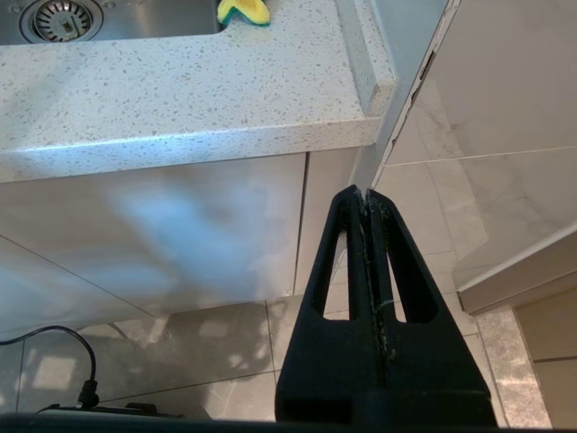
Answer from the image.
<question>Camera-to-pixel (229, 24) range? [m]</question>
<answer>Estimated at 0.35 metres.</answer>
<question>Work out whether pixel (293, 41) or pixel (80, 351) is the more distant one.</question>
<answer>pixel (80, 351)</answer>
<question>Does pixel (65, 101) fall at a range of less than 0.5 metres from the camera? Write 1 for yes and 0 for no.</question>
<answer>1</answer>
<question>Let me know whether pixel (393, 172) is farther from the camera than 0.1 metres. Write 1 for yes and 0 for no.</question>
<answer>1</answer>
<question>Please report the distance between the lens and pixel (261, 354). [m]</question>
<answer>I'd say 1.01 metres.</answer>
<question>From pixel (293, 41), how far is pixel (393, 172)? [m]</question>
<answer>approx 0.15 metres</answer>
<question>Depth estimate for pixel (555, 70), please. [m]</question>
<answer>That's 0.26 metres.</answer>
